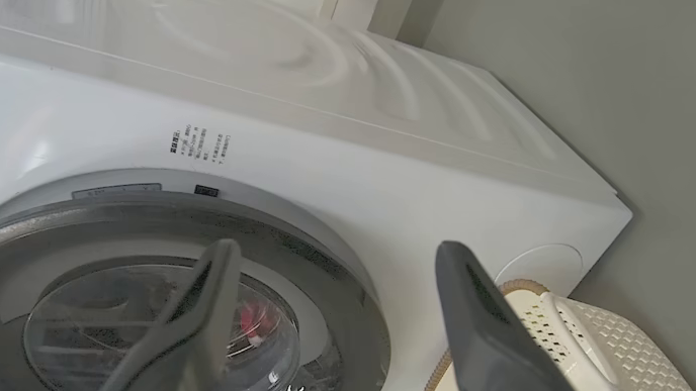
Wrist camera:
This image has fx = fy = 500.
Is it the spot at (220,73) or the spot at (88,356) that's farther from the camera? the spot at (88,356)
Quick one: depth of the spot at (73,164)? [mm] roughly 415mm
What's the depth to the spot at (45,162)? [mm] roughly 410mm
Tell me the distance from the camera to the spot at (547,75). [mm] roughly 795mm
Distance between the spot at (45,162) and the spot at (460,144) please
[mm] roughly 401mm
